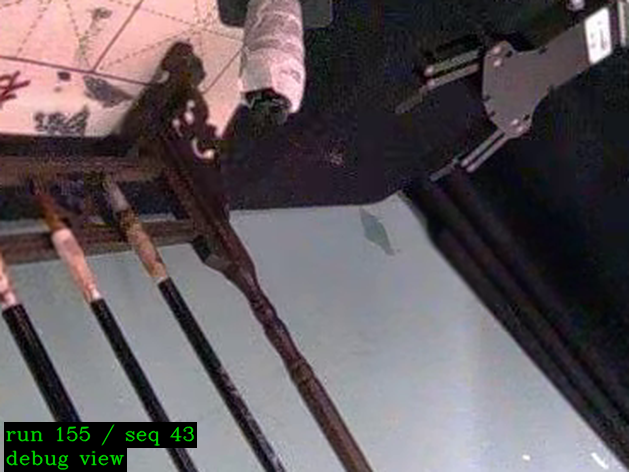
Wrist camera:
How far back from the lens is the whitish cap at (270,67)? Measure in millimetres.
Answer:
132
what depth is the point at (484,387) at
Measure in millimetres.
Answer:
796
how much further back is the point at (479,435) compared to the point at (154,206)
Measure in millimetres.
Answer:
252
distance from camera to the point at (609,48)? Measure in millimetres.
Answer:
421
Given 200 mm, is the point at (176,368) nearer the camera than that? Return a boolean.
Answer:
false
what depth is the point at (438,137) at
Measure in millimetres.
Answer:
877
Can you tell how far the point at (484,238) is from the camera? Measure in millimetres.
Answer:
967
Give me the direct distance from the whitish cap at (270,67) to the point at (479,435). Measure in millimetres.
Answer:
660
